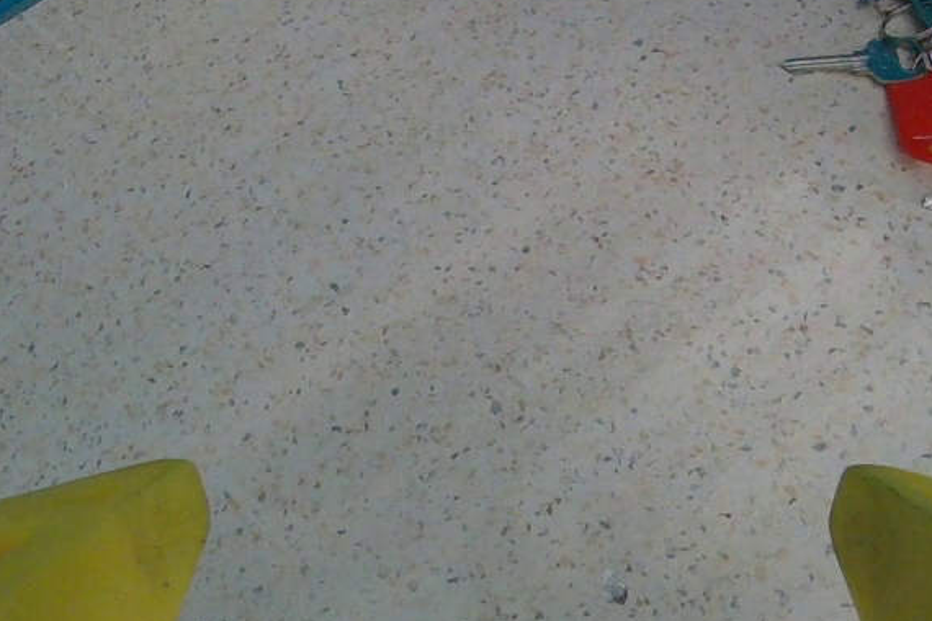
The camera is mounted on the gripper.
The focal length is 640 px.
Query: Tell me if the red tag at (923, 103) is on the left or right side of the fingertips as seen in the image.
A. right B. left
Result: A
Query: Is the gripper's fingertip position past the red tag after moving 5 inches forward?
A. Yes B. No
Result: B
